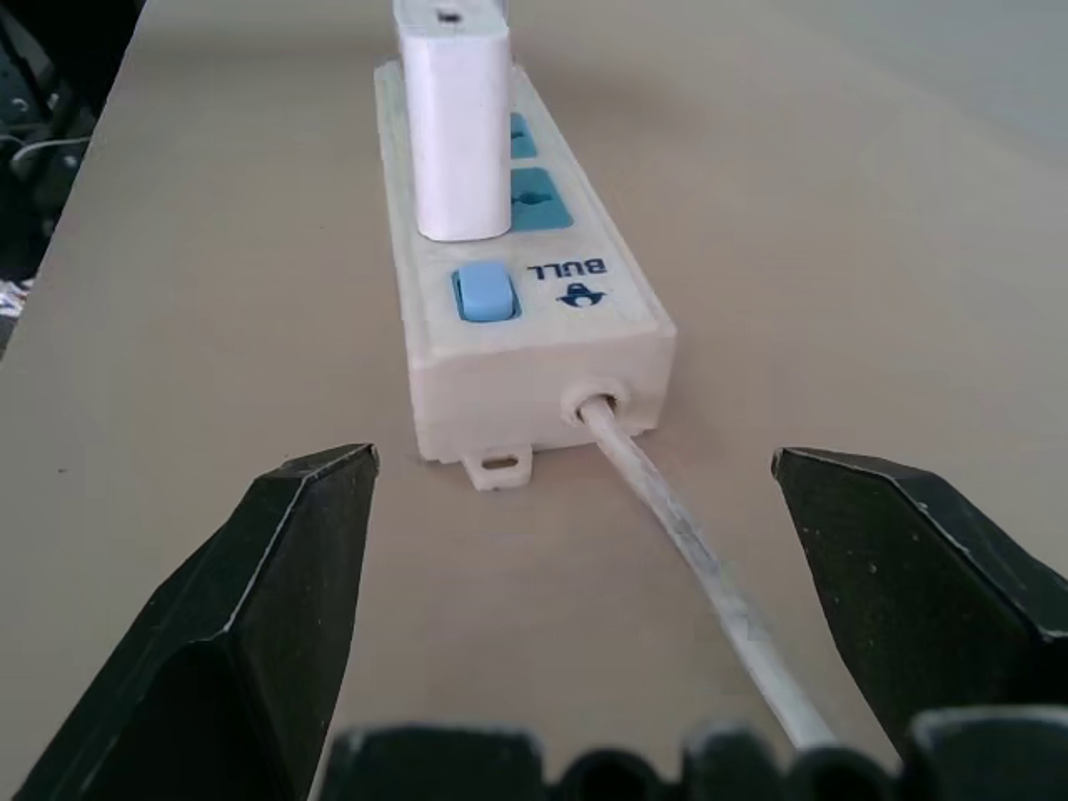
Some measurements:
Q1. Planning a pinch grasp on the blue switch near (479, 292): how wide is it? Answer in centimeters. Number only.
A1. 1.3

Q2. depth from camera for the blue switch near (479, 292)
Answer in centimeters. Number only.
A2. 14.6

